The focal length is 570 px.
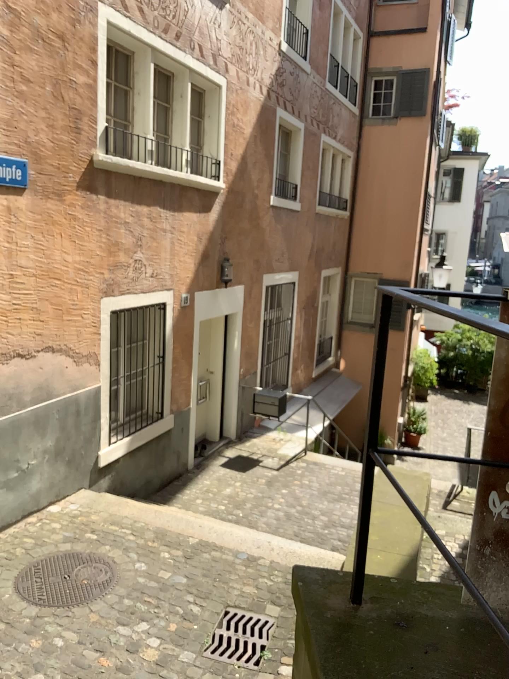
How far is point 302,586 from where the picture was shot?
5.49 ft

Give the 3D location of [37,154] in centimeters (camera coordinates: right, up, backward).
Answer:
(-175, 147, -453)

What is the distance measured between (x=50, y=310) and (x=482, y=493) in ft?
13.6

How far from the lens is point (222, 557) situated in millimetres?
4555

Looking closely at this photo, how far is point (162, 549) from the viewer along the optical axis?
4637 millimetres

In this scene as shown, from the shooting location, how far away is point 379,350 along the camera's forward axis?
4.98 feet

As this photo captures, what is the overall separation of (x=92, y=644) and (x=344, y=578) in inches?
95.0

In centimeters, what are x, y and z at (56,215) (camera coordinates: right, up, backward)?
(-170, 104, -482)

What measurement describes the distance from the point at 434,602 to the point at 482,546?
215 millimetres

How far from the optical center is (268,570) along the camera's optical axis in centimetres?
440

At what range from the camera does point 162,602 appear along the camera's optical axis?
3.95m

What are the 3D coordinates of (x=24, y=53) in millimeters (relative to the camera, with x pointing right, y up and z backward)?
(-1736, 2130, -4246)

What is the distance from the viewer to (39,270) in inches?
187

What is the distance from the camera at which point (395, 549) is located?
405cm

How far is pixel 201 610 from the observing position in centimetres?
387
